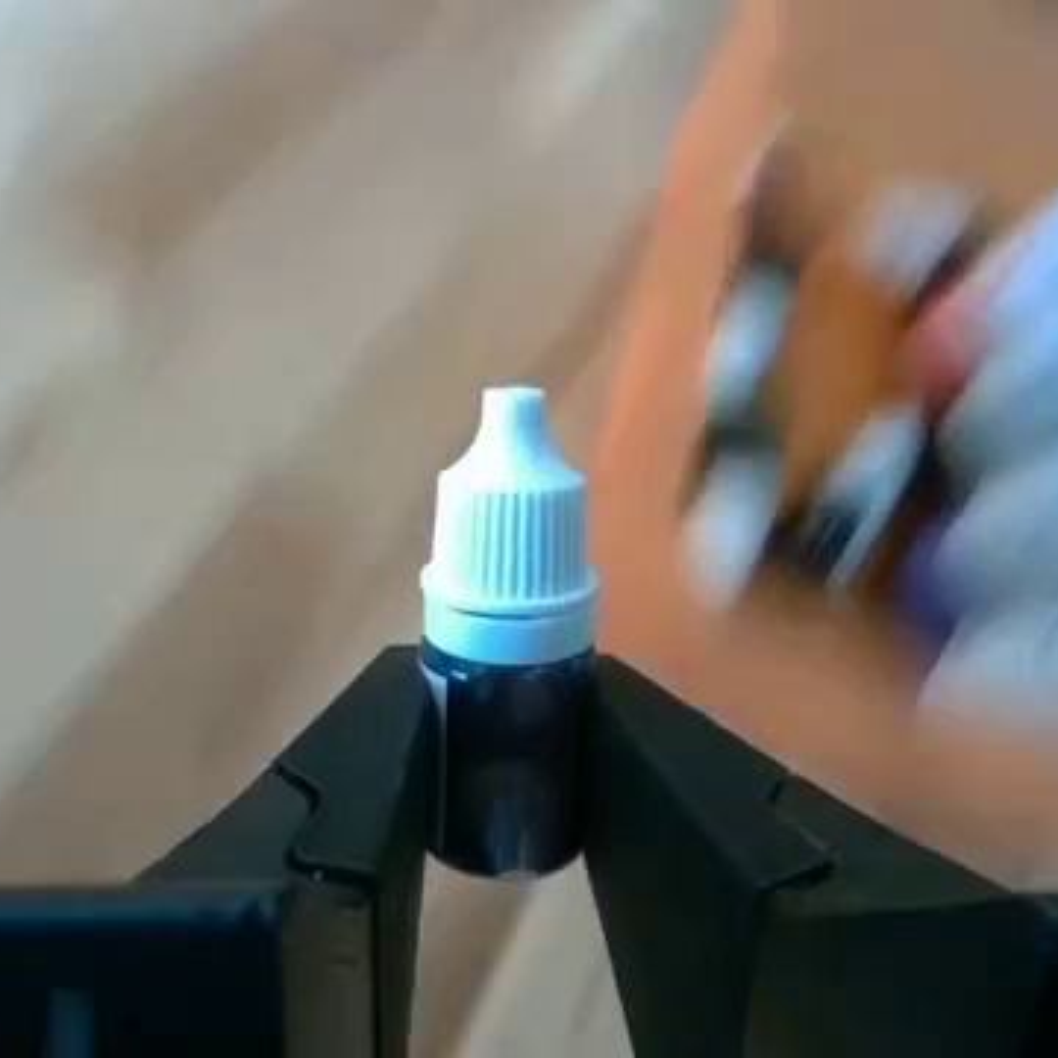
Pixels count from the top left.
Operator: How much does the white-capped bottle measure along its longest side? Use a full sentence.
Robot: End to end, the white-capped bottle spans about 1.9 inches.
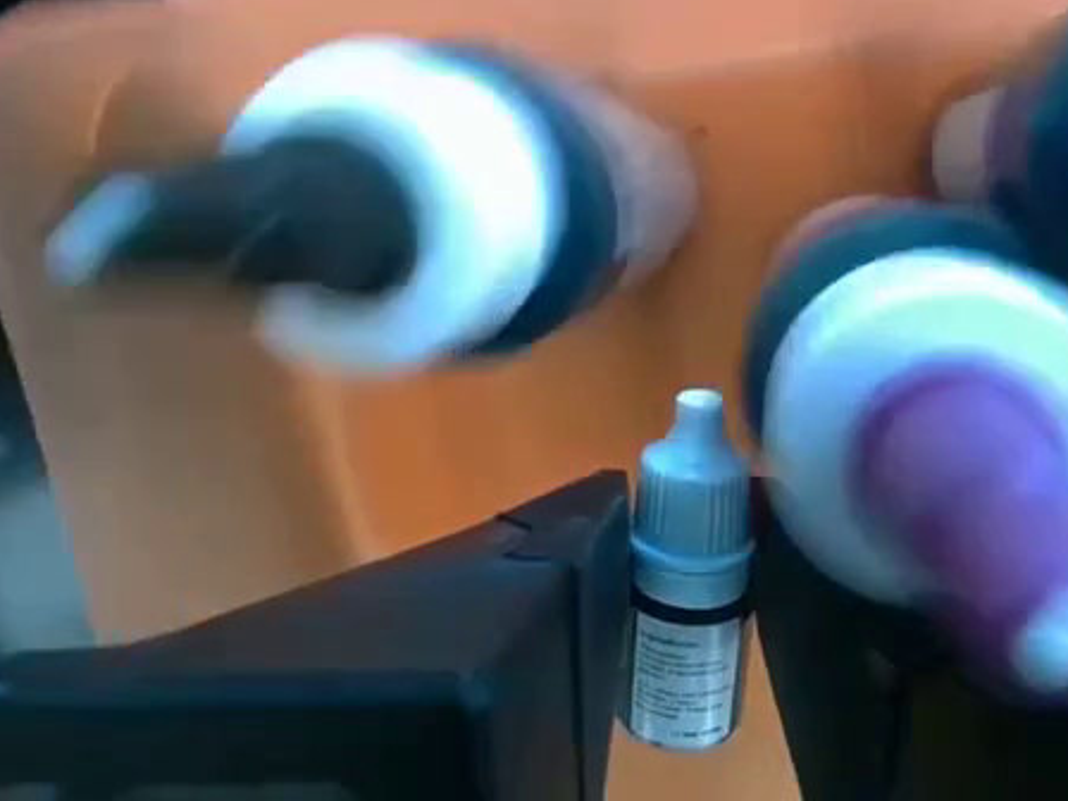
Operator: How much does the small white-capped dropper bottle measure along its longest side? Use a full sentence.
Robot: End to end, the small white-capped dropper bottle spans about 1.8 inches.
